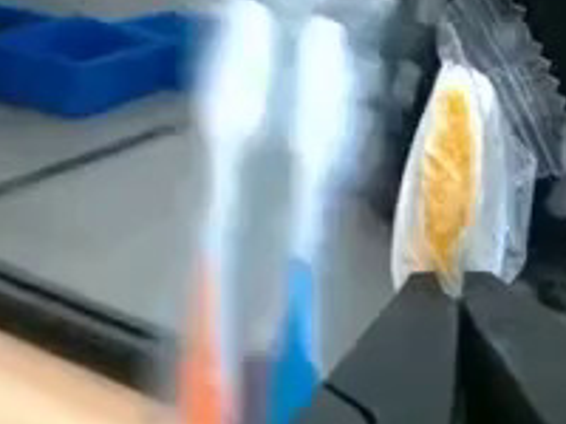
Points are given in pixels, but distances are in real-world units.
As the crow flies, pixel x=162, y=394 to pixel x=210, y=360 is 19 cm.
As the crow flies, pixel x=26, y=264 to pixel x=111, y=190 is 47 cm.
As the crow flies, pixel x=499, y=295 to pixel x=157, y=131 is 307 cm.
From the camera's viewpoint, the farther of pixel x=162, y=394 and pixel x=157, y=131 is pixel x=157, y=131.
